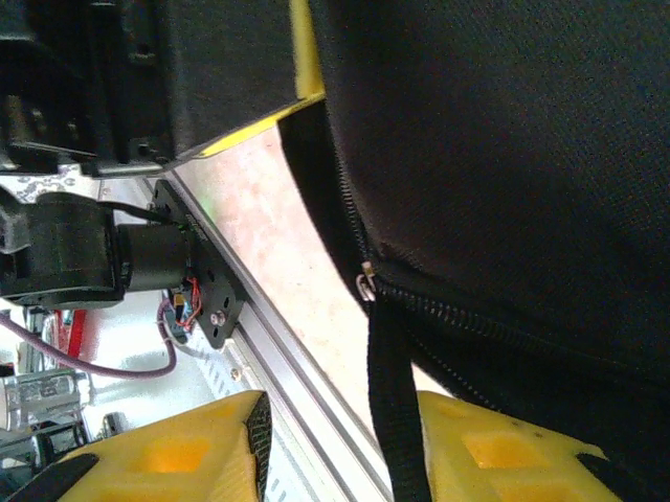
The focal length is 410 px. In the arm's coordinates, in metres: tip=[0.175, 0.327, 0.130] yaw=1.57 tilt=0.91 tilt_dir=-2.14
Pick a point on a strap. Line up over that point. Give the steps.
Strap: at (396, 418)
Spot straight below the gripper: (541, 336)
Offset right in the image ≈ 0.010 m (measured parallel to the ground, though from here the point appears left of the landing spot)
Offset up in the image ≈ -0.001 m
Image right, in the arm's axes = (cos(yaw), sin(yaw)) = (cos(1.57), sin(1.57)) = (0.001, 1.000)
Image up, in the arm's axes = (-sin(yaw), cos(yaw)) = (-1.000, 0.001)
Move = offset right × image right + offset up × image up = 0.010 × (0.001, 1.000) + (-0.001) × (-1.000, 0.001) = (0.001, 0.010) m
New position = tip + move = (0.175, 0.327) + (0.001, 0.010) = (0.176, 0.337) m
Distance to move = √(0.001² + 0.010²) = 0.010 m
Lined up to begin with (within 0.02 m)? 0.010 < 0.02, so yes
